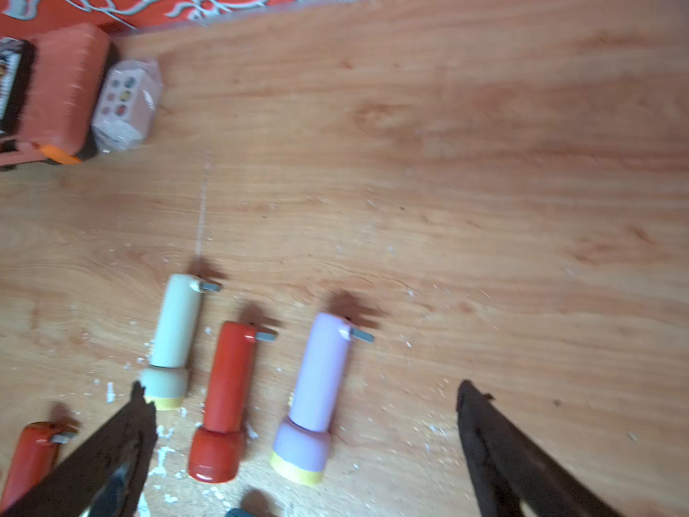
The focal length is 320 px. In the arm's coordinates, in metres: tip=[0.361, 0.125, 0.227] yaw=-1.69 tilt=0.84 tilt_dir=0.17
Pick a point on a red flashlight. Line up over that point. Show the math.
Red flashlight: at (217, 448)
Going straight down, the gripper lands at: (378, 369)
Error right in the image ≈ -0.137 m
Error up in the image ≈ -0.061 m
Image right, in the arm's axes = (cos(yaw), sin(yaw)) = (cos(-1.69), sin(-1.69)) = (-0.119, -0.993)
Image up, in the arm's axes = (-sin(yaw), cos(yaw)) = (0.993, -0.119)
Move = error right * image right + error up * image up = -0.137 * (-0.119, -0.993) + (-0.061) * (0.993, -0.119) = (-0.044, 0.143) m
New position = tip + move = (0.361, 0.125) + (-0.044, 0.143) = (0.317, 0.268) m
Distance to move = sqrt((-0.044)^2 + 0.143^2) = 0.150 m
Lined up before moving (within 0.02 m)? 0.150 >= 0.02, so no
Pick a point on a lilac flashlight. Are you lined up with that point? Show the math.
Lilac flashlight: at (302, 438)
Going straight down, the gripper lands at: (378, 369)
Error right in the image ≈ -0.059 m
Error up in the image ≈ -0.047 m
Image right, in the arm's axes = (cos(yaw), sin(yaw)) = (cos(-1.69), sin(-1.69)) = (-0.119, -0.993)
Image up, in the arm's axes = (-sin(yaw), cos(yaw)) = (0.993, -0.119)
Move = error right * image right + error up * image up = -0.059 * (-0.119, -0.993) + (-0.047) * (0.993, -0.119) = (-0.040, 0.064) m
New position = tip + move = (0.361, 0.125) + (-0.040, 0.064) = (0.321, 0.189) m
Distance to move = sqrt((-0.040)^2 + 0.064^2) = 0.075 m
Lined up (within 0.02 m)? 0.075 >= 0.02, so no
